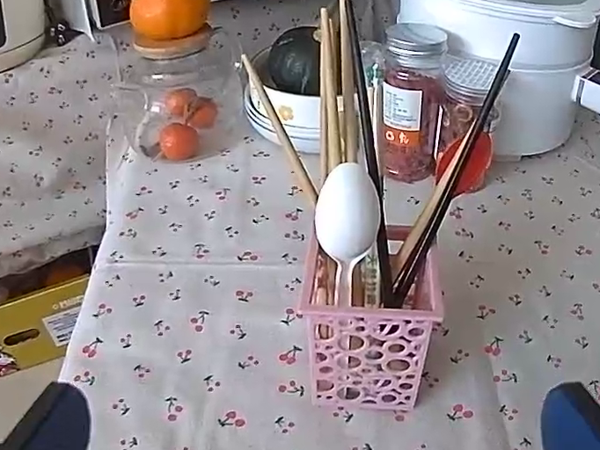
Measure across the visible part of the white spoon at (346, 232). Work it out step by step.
Physical span ≈ 3.3 cm
Opposite edges: (315, 225), (375, 239)
Span in pixels = sqrt((375 - 315)^2 + (239 - 225)^2) = 62 px
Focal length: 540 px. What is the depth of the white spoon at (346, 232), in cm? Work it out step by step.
Depth = focal length * physical span / span in pixels = 540 * 3.3 / 62 = 28.7 cm
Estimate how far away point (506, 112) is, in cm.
50.3
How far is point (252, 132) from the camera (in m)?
0.601
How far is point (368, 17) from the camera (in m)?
0.788
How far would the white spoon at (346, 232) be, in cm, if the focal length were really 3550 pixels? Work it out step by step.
Depth = focal length * physical span / span in pixels = 3550 * 3.3 / 62 = 189.0 cm
